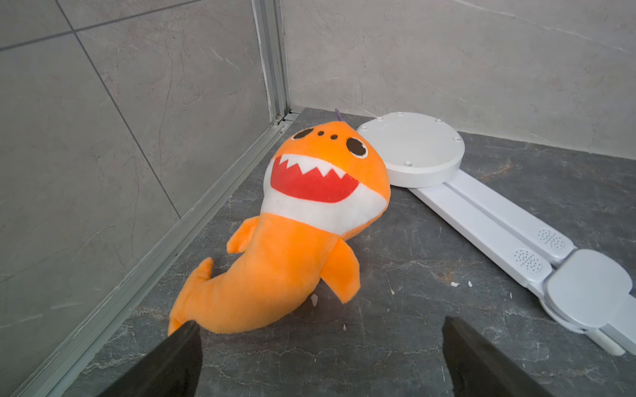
Q: Please determine whether point (189, 137) is closer to the camera than point (295, 315). Answer yes or no.
A: no
Q: How far does point (377, 136) lie from the point of view of this shot?
A: 0.315 m
Q: Point (26, 347) closer than point (601, 340)? Answer yes or no.
A: no
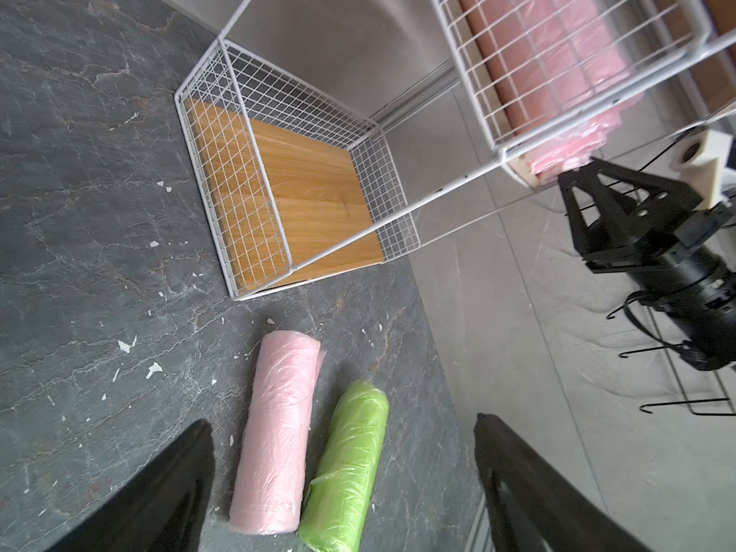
Q: Please determine whether point (377, 42) is closer to the camera than point (374, 85). Answer yes or no.
A: yes
Q: How far does point (533, 341) lie from the point of view of this shot?
A: 0.599 m
Q: Point (242, 437) closer than point (428, 139)? Answer yes or no.
A: yes
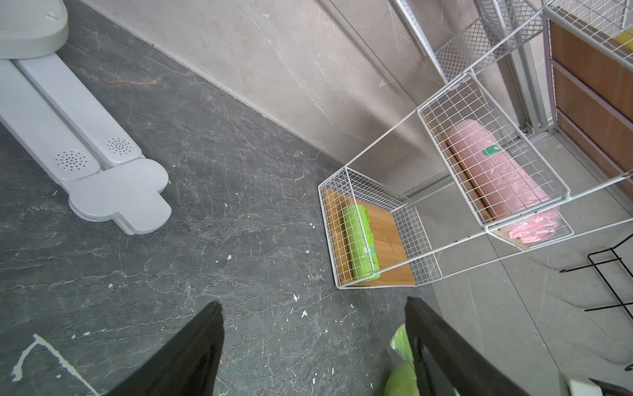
Q: Please determine whether point (327, 228) is closer to the camera than point (194, 296). Answer yes or no.
A: no
Q: How far does point (281, 316) lie from the point of view of this shot?
A: 0.293 m
Q: Point (446, 214) closer than point (133, 290)? Answer yes or no.
A: no
